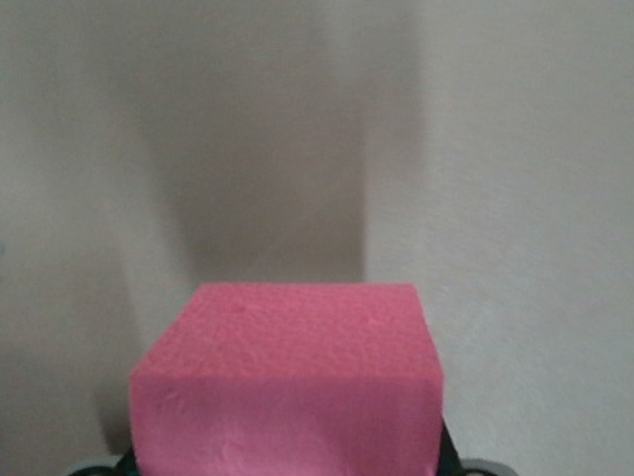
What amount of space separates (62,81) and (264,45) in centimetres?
7.1

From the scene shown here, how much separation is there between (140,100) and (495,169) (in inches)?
4.94

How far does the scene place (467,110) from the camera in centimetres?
20.1

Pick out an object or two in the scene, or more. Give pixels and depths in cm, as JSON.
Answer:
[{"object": "red block", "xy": [282, 431], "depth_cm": 11.3}]

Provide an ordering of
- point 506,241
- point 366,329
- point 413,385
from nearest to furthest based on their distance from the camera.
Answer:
point 413,385 < point 366,329 < point 506,241

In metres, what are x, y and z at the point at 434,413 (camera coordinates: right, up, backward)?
(0.022, -0.032, -0.112)

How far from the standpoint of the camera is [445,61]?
197mm

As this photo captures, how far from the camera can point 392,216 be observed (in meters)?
0.21

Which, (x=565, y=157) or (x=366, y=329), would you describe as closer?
(x=366, y=329)

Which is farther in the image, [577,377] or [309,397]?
[577,377]

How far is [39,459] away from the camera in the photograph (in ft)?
0.84

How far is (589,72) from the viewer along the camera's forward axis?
194mm

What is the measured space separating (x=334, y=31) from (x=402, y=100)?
0.03 metres

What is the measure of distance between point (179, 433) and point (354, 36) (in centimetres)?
13.7

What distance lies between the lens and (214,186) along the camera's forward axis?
0.708 feet

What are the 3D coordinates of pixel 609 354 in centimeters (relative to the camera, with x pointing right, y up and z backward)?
(11.1, -4.4, -22.5)

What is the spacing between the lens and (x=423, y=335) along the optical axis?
0.13 meters

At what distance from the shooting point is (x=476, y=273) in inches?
8.62
